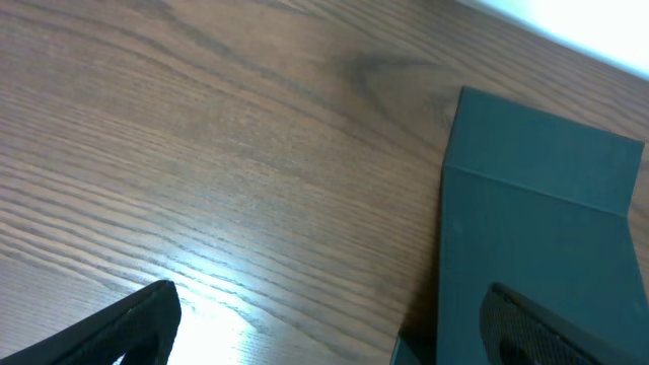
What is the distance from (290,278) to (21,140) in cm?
25.6

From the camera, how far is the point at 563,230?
0.308 meters

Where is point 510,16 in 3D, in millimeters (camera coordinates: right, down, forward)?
(180, -164, 320)

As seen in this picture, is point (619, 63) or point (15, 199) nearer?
point (15, 199)

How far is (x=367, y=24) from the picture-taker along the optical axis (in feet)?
1.000

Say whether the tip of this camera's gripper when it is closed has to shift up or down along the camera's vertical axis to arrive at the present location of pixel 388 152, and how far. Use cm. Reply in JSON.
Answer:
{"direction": "up", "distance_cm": 6.2}

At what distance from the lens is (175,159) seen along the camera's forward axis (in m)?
0.287

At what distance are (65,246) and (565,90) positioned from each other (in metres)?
0.486

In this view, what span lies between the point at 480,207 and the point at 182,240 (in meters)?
0.268

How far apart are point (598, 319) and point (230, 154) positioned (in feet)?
1.128

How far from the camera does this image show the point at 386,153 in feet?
1.005

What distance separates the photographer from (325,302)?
11.83 inches

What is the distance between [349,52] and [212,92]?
5.08 inches

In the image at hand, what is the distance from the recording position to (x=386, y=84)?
307 millimetres

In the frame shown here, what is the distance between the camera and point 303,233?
299 millimetres

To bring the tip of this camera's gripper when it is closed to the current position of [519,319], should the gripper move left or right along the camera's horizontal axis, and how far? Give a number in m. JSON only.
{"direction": "right", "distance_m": 0.046}

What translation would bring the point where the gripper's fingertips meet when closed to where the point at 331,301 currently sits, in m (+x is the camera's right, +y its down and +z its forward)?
(0.005, 0.074, 0.206)

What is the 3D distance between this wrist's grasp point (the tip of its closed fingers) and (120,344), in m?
0.050

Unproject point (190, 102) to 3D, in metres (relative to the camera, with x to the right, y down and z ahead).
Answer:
(-0.120, -0.071, 0.288)

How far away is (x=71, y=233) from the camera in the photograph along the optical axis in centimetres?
27.8

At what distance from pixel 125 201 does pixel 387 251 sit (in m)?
0.237

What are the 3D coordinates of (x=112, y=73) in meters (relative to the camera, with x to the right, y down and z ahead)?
(-0.186, -0.095, 0.281)

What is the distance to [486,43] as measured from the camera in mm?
317

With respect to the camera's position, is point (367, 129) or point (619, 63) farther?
point (619, 63)

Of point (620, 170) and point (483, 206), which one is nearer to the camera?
point (483, 206)
